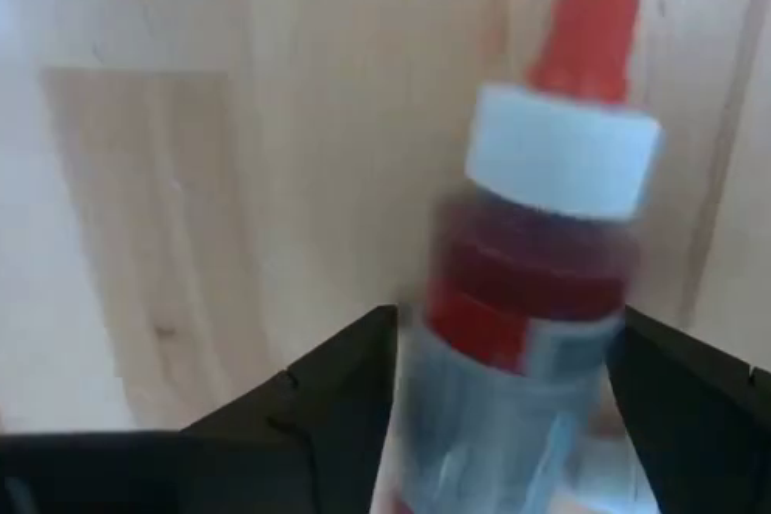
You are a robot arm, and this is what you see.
1. How wide does the hand have to open to take the white ribbed cap at (563, 151)?
approx. 1.8 cm
2. The white ribbed cap at (563, 151) — depth?
approx. 8.4 cm
3. I'd like the real length of the white ribbed cap at (563, 151), please.
approx. 3.2 cm
